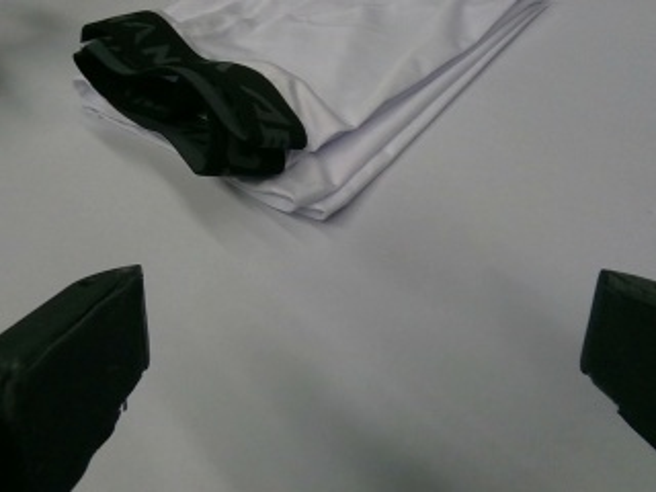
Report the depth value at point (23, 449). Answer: About 5.5 cm
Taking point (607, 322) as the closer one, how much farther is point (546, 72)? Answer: About 13.8 cm
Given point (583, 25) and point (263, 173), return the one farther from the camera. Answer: Point (583, 25)
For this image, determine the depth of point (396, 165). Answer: About 19.7 cm
